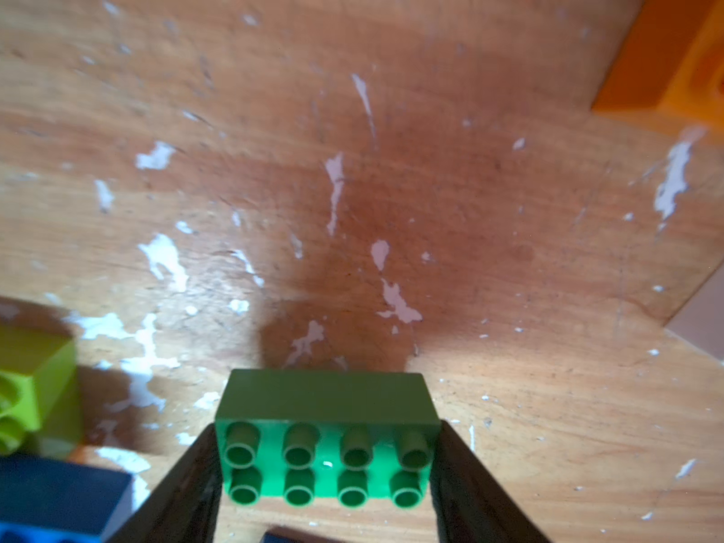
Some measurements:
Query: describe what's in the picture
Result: A gripper's two dark fingers are around a green toy brick with studs facing the camera, above a worn wooden surface with pale paint marks and other coloured bricks around the edges.
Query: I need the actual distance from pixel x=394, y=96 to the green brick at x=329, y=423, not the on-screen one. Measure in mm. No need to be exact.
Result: 85 mm
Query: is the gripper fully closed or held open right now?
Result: It's held partly open, with its two fingers either side of a brick.
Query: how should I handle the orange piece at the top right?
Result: Move the camera to get all of it in view first, then grip it gently across two opposite flat sides.
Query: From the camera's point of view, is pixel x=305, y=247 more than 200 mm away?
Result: no
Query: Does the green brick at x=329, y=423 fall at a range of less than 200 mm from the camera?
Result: yes
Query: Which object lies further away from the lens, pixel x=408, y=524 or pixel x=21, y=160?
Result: pixel x=408, y=524
